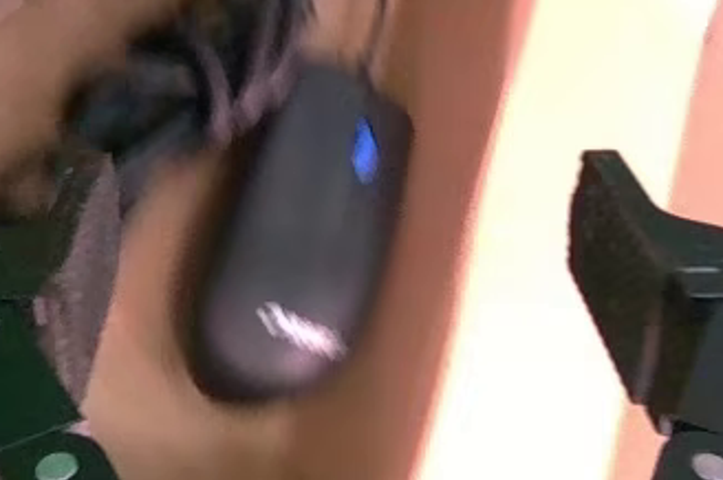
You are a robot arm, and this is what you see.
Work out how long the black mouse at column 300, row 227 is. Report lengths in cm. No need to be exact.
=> Somewhere around 11 centimeters.
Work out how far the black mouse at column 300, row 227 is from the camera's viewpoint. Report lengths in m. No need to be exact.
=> Estimated at 0.29 meters.
